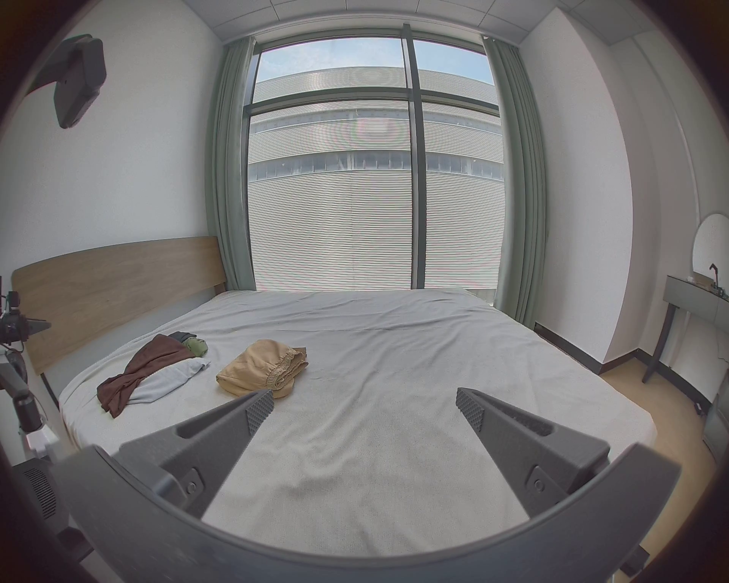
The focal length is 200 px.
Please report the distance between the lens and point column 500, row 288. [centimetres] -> 140.2 centimetres, roughly.
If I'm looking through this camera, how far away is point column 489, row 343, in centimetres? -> Roughly 67.8 centimetres.
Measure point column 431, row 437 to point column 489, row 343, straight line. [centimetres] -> It's about 50.2 centimetres.
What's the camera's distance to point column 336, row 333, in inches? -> About 31.9 inches.
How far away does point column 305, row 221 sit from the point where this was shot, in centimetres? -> 150.2 centimetres.
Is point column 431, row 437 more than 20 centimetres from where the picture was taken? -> Yep.
